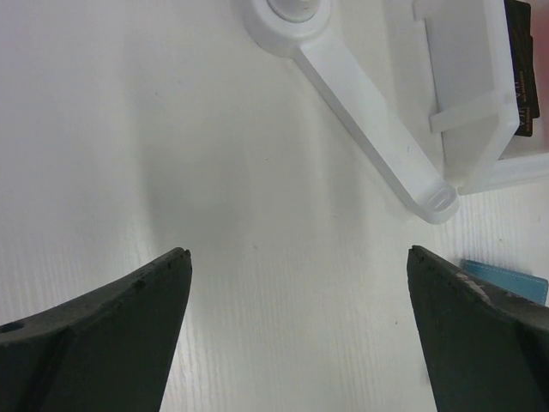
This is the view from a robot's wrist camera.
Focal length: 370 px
Operator: depth of pixel column 119, row 194 relative to pixel column 495, row 64, how much more
1: 2.3 cm 2: 6.5 cm 3: 3.9 cm
Robot: 3
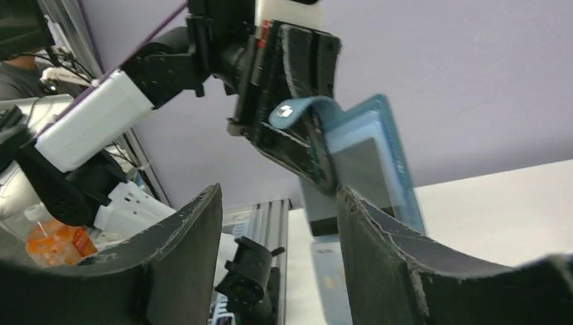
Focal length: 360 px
Operator: depth of pixel column 423, row 77 relative to pixel column 382, row 179, how much more
1: 74.2 cm 2: 48.1 cm 3: 176.7 cm 4: 114.5 cm
Robot: 2
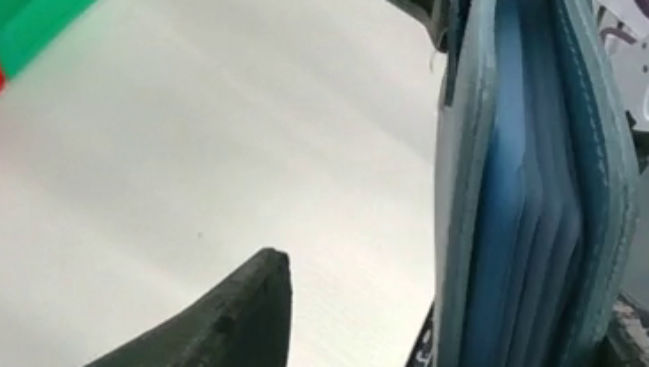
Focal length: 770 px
Operator: depth of pixel column 328, row 62 relative to pixel column 165, row 284, how much more
1: 14.3 cm 2: 24.5 cm 3: 41.9 cm 4: 71.8 cm
Robot: 1
